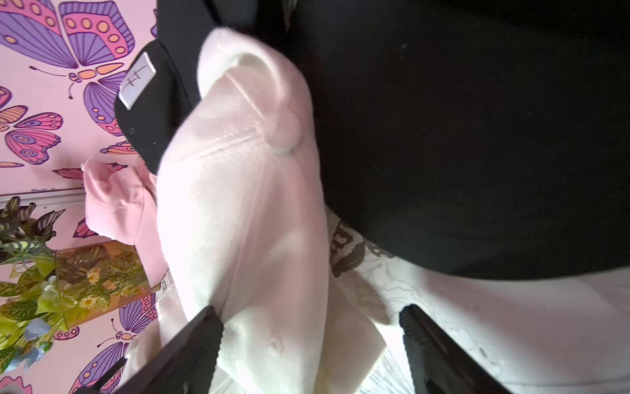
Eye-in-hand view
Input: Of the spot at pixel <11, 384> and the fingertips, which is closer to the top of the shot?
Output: the fingertips
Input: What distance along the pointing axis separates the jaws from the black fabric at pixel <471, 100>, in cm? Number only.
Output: 1.5
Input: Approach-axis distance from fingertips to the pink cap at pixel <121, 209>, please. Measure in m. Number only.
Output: 0.223
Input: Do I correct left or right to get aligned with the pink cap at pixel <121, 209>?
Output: left
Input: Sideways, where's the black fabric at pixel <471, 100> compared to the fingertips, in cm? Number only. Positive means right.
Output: +5.2
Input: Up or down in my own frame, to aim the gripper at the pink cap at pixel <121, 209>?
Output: down
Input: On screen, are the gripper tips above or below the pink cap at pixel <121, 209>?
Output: below
